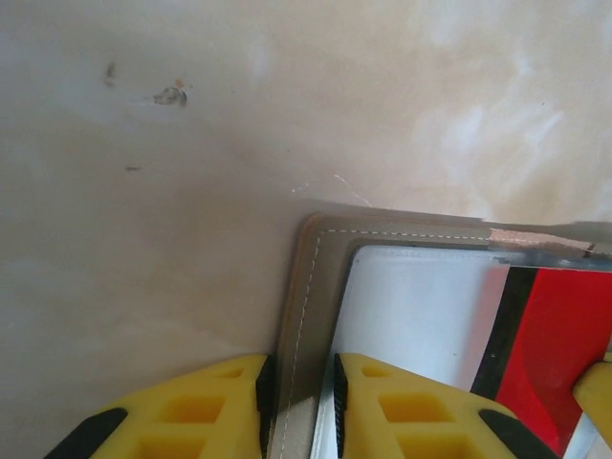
Prompt: The spot at pixel x=351, y=296 and the spot at pixel x=481, y=353: how much farther off is the second one in cm? No need to be exact.
Response: 3

Prompt: Checking: how far is the spot at pixel x=242, y=271 from my camera right now in cm? No need to be exact.
Response: 8

Prompt: What's the distance to the spot at pixel x=448, y=31 from the camera position in cm? No need to be exact.
Response: 8

Prompt: I'd like the distance from the camera to the spot at pixel x=257, y=394. Answer in cm. No need to be exact.
Response: 7

Prompt: Please tell me the depth of the spot at pixel x=323, y=121 as seen from the camera. Answer in cm. No need to be exact.
Response: 8

